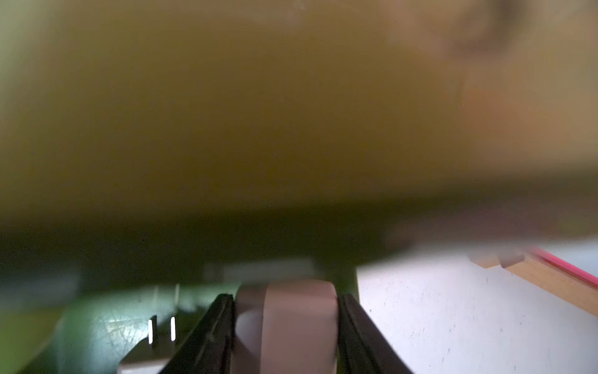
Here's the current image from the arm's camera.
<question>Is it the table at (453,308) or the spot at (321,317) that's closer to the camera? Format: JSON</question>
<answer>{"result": "spot at (321,317)"}</answer>
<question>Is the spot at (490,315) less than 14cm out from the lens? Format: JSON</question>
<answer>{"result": false}</answer>
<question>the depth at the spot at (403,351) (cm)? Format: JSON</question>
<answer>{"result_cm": 21.0}</answer>
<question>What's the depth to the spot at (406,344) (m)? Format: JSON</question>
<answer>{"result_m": 0.212}</answer>
